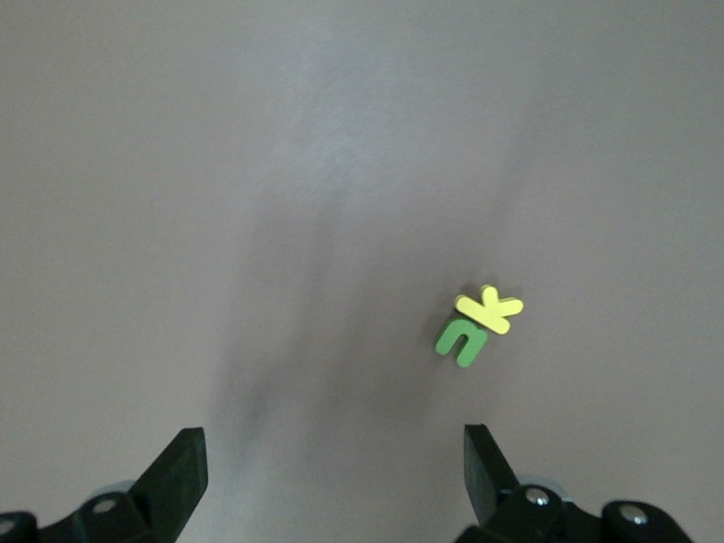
The green letter at column 473, row 344 is at a depth of 0.246 m.
Along the camera's viewing axis, pixel column 436, row 454 is 0.262 m out.
The photo places pixel column 123, row 350 at a depth of 0.247 m.
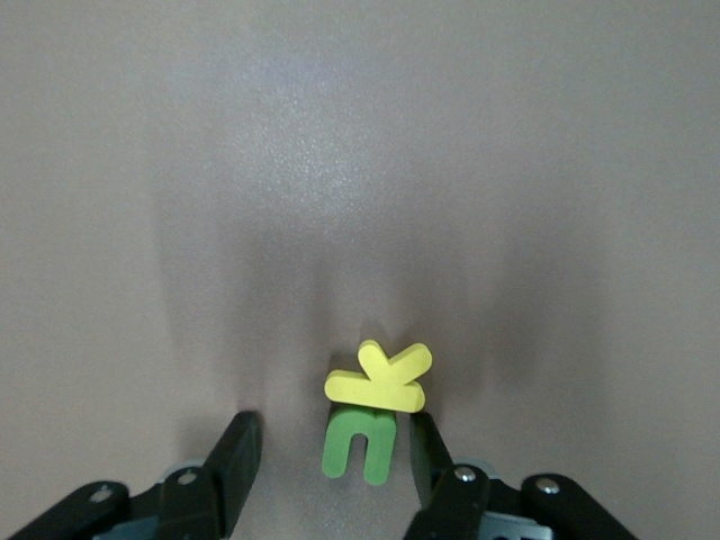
The green letter at column 380, row 447 is at a depth of 0.145 m.
Along the camera's viewing axis, pixel column 164, row 380 is 0.152 m out.
The photo places pixel column 113, row 37 at a depth of 0.144 m.
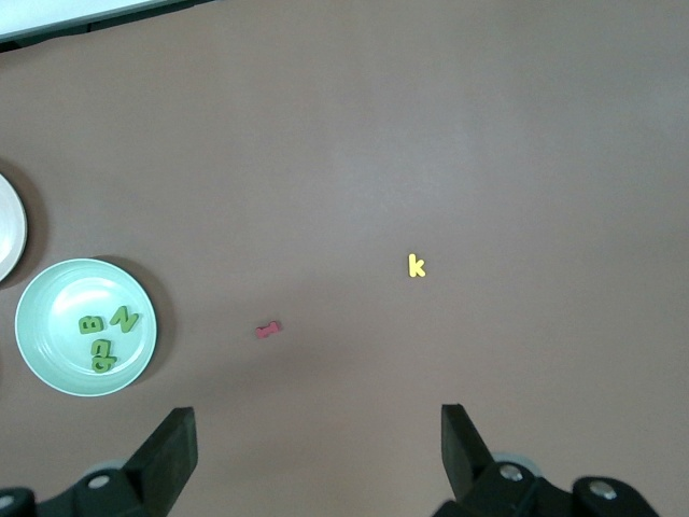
Pixel column 580, row 133 is at a depth of 0.597 m.
Along the camera's viewing axis, the green plate at column 43, row 355 is 0.598 m out.
The photo places the dark red letter at column 269, row 331 at a depth of 0.606 m.
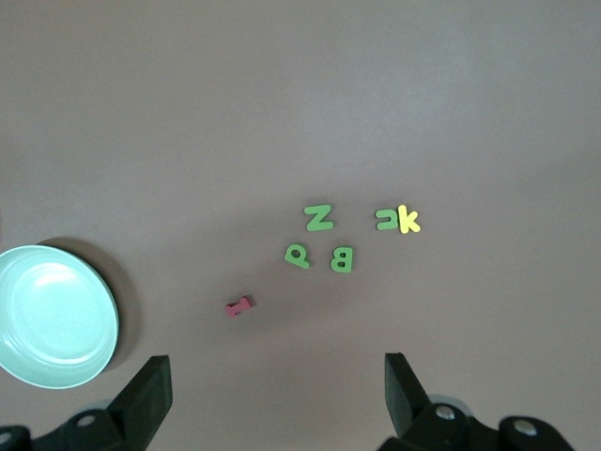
Pixel column 491, row 433 is at a depth of 0.101 m.
Along the camera's viewing axis, pixel column 128, row 117 is 0.437 m out.
The photo places the red letter at column 238, row 306 at a depth of 0.458 m.
